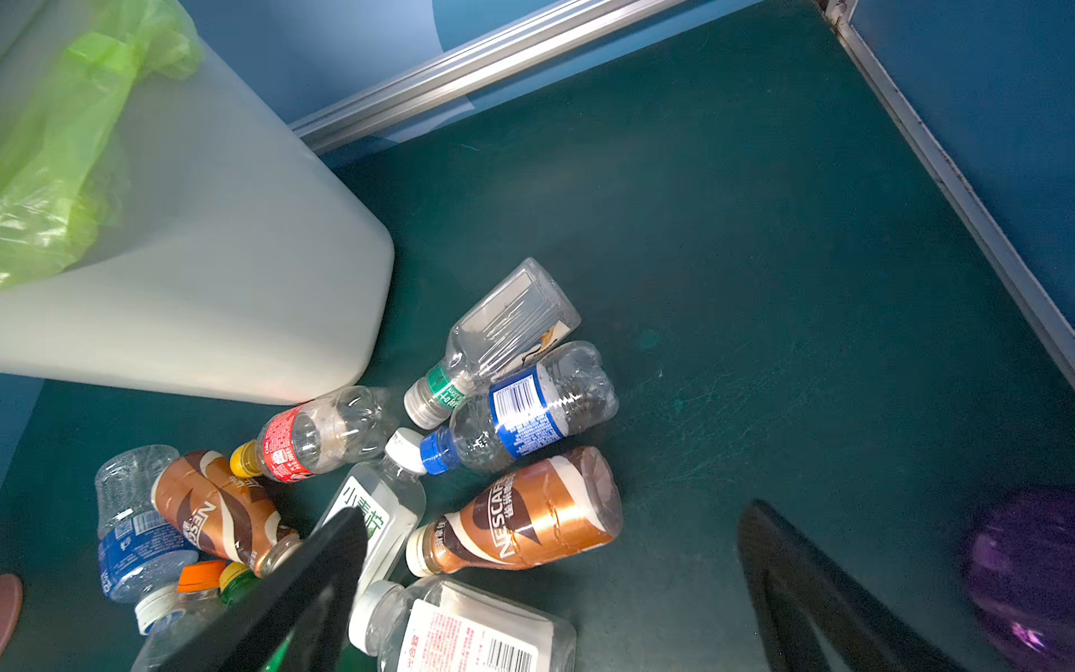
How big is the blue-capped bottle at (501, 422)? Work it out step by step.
Actual span ≈ 15.5 cm
Endpoints: (422, 461), (605, 372)
Span in pixels = √((605 − 422)² + (461 − 372)²) = 203 px
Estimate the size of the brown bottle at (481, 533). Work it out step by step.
Actual span ≈ 16.5 cm
Endpoints: (407, 560), (616, 487)
Span in pixels = √((616 − 407)² + (560 − 487)²) = 221 px
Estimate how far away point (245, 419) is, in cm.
41.4
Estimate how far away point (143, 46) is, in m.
0.181
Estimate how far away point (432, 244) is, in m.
0.422
